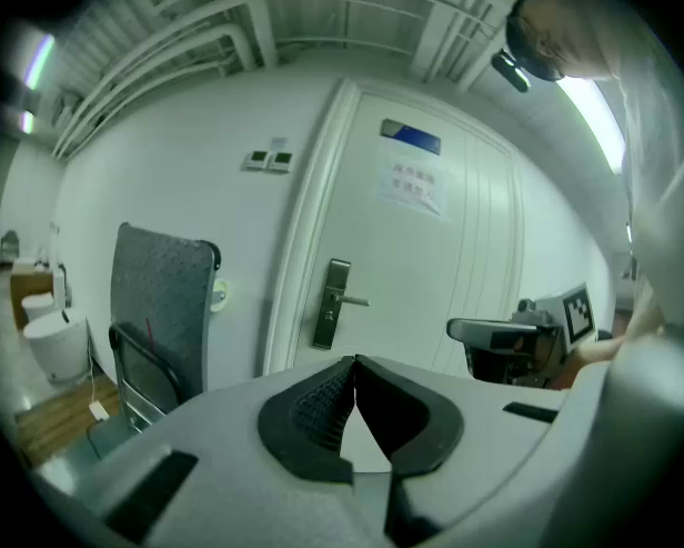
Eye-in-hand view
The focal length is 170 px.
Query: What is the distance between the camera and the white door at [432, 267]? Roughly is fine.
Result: 24 inches
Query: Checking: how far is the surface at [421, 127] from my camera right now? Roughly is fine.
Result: 24 inches
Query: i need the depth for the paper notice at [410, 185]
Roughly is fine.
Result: 24 inches
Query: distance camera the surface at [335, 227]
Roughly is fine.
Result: 23 inches
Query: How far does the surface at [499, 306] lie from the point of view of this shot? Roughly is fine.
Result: 24 inches
